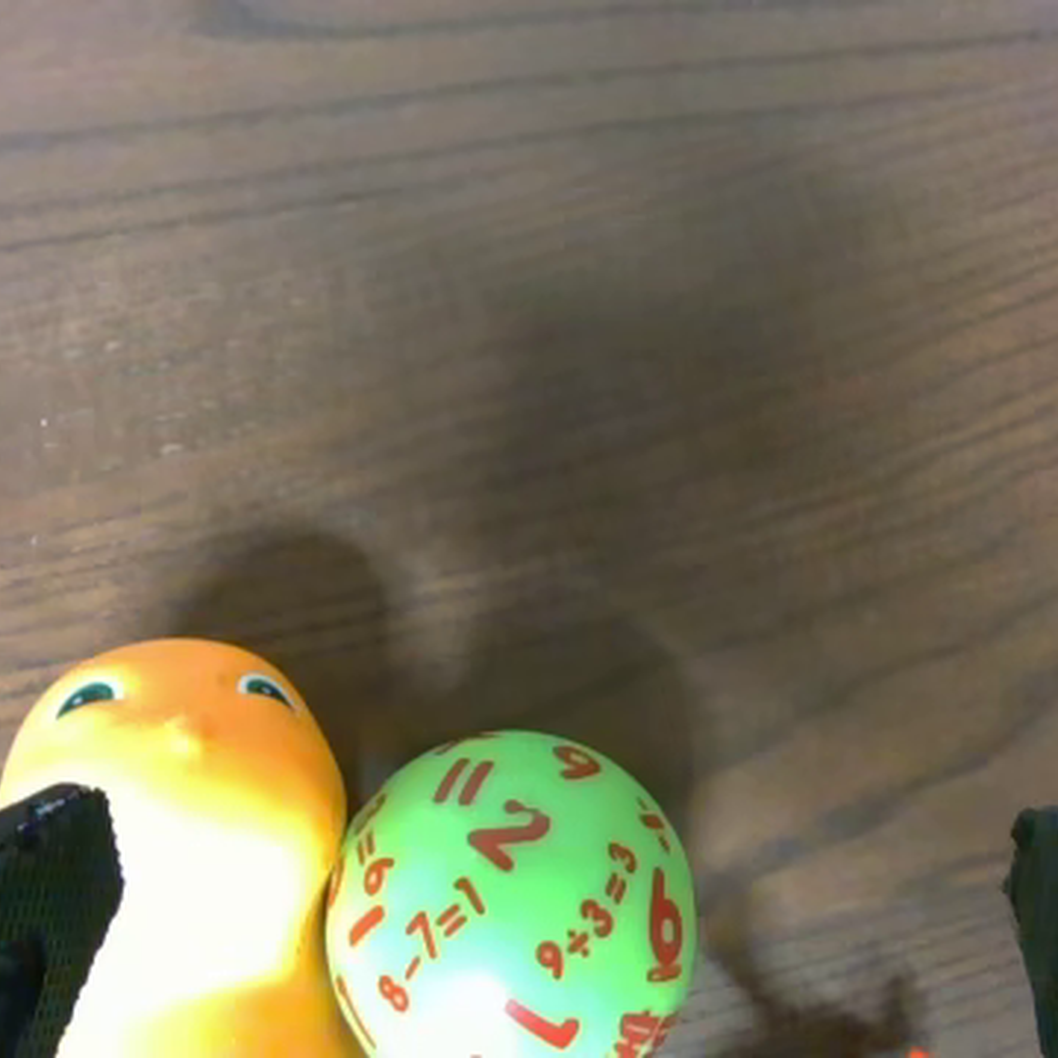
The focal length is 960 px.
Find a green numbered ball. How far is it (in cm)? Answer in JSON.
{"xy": [509, 915], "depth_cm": 14.5}
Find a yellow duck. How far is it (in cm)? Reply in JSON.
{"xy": [174, 724], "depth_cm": 15.6}
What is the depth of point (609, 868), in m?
0.153
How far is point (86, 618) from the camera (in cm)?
22.2
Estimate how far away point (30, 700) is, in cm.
21.8
